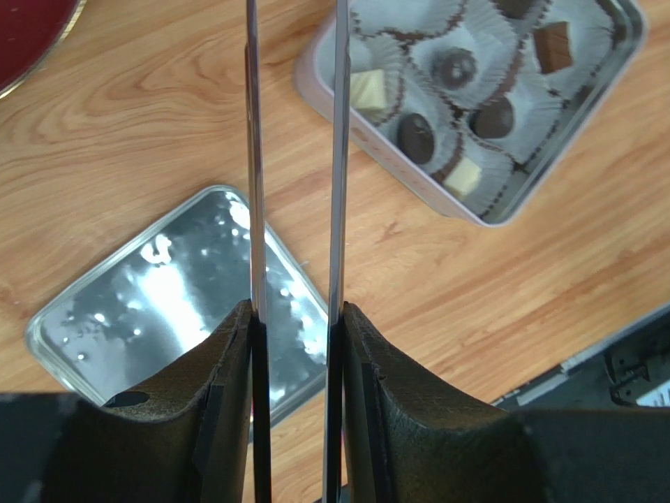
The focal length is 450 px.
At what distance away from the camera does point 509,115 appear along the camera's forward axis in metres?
0.350

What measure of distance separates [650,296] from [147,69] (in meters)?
0.503

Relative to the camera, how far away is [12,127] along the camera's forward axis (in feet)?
0.896

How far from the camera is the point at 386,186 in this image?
1.183 ft

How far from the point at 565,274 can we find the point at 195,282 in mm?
334

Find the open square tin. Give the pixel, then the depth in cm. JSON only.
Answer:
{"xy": [488, 215], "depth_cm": 35.3}

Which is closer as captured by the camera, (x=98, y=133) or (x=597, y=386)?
(x=98, y=133)

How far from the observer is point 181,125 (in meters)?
0.304

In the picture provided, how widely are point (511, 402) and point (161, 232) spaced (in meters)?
0.361

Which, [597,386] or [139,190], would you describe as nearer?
[139,190]

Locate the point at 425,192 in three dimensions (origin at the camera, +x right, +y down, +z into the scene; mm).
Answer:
(66, -44, 343)

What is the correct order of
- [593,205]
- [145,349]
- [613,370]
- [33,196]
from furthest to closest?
[613,370] → [593,205] → [145,349] → [33,196]

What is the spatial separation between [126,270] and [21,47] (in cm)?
15.3

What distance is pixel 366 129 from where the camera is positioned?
0.295 meters

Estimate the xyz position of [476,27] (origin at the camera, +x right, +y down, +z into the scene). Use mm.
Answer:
(97, -155, 321)

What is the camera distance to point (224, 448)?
7.0 centimetres

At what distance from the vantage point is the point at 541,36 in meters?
0.351

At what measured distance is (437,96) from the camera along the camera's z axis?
32.3 centimetres
